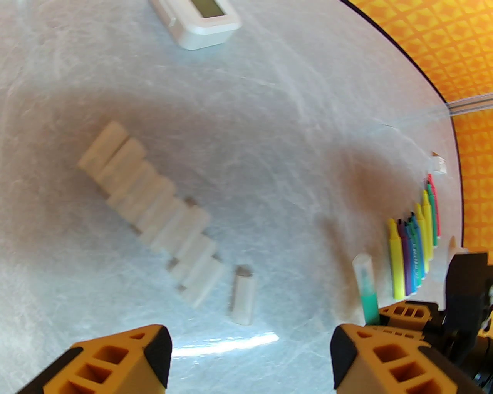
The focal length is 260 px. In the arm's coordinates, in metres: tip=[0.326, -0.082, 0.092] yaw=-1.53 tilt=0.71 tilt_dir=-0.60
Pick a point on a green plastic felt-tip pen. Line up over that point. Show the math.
Green plastic felt-tip pen: pixel (362, 263)
Where the gripper would land: (175, 284)
Gap right in the picture ≈ 0.134 m
Gap up in the picture ≈ 0.009 m
Picture right, in the arm's axes = (cos(yaw), sin(yaw)) = (cos(-1.53), sin(-1.53)) = (0.041, -0.999)
Picture up, in the arm's axes = (-sin(yaw), cos(yaw)) = (0.999, 0.041)
Move = gap right × picture right + gap up × picture up = 0.134 × (0.041, -0.999) + 0.009 × (0.999, 0.041) = (0.014, -0.133) m
New position = tip + move = (0.326, -0.082) + (0.014, -0.133) = (0.340, -0.215) m
Distance to move = √(0.014² + (-0.133)²) = 0.134 m
Lined up before moving (within 0.02 m)? 0.134 ≥ 0.02, so no
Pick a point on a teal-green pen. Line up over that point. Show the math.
Teal-green pen: pixel (428, 186)
Where the gripper would land: (175, 284)
Gap right in the picture ≈ 0.413 m
Gap up in the picture ≈ 0.101 m
Picture right, in the arm's axes = (cos(yaw), sin(yaw)) = (cos(-1.53), sin(-1.53)) = (0.041, -0.999)
Picture up, in the arm's axes = (-sin(yaw), cos(yaw)) = (0.999, 0.041)
Move = gap right × picture right + gap up × picture up = 0.413 × (0.041, -0.999) + 0.101 × (0.999, 0.041) = (0.118, -0.408) m
New position = tip + move = (0.326, -0.082) + (0.118, -0.408) = (0.444, -0.490) m
Distance to move = √(0.118² + (-0.408)²) = 0.425 m
Lined up before moving (within 0.02 m)? 0.425 ≥ 0.02, so no
